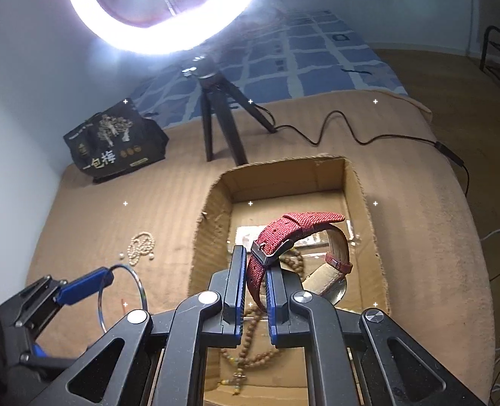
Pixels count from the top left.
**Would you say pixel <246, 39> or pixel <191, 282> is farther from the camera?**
pixel <246, 39>

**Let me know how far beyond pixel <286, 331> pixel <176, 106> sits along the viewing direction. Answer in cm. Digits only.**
54.3

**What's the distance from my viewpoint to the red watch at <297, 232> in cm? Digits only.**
10.4

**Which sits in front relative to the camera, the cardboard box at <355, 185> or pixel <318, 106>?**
cardboard box at <355, 185>

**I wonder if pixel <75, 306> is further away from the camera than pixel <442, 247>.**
Yep

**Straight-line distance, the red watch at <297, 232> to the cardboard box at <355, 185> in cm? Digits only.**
16.2

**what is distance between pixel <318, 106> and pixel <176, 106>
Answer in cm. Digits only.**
41.9

